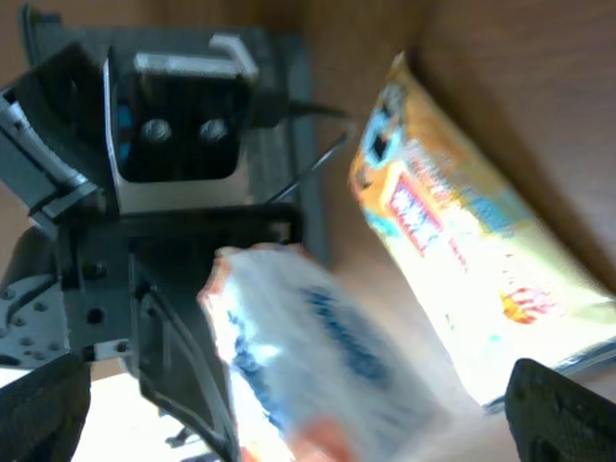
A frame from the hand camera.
### Measure the packet at (516, 303) for me, longest side.
Options: 0.130 meters | 0.206 meters
0.206 meters

### How much distance separates the camera from the packet at (516, 303)?
Options: 0.237 meters | 0.401 meters
0.237 meters

